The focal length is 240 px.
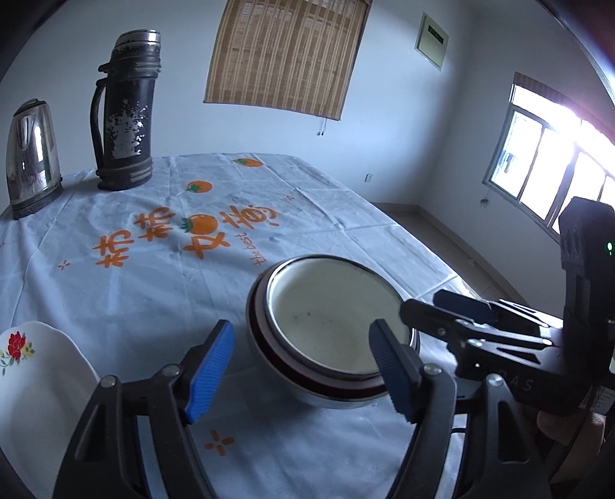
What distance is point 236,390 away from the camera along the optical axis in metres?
0.15

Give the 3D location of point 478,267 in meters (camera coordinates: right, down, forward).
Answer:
(2.256, 0.064, 2.364)

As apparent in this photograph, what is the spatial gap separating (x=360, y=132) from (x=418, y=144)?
99.2 cm

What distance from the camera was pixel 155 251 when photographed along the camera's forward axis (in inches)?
9.73

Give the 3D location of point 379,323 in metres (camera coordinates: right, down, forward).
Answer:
(0.036, 0.028, 0.100)

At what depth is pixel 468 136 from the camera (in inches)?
86.56

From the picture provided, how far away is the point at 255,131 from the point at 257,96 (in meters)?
0.29

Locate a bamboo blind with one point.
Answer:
(285, 54)

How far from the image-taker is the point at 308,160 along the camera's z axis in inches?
76.87

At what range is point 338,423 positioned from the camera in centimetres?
14.7

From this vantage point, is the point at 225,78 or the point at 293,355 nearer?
the point at 293,355

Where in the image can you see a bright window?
[557,165]

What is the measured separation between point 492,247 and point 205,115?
3371mm

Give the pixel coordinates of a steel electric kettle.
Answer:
[33,157]

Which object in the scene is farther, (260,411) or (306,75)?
(306,75)

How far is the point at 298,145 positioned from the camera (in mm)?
1821

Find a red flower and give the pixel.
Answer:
(16, 346)

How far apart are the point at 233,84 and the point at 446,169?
2854 millimetres

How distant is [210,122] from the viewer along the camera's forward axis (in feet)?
4.56

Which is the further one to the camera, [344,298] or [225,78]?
[225,78]

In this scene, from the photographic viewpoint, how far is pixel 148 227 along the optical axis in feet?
0.91

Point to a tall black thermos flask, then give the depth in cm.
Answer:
[125, 111], 26.6 cm
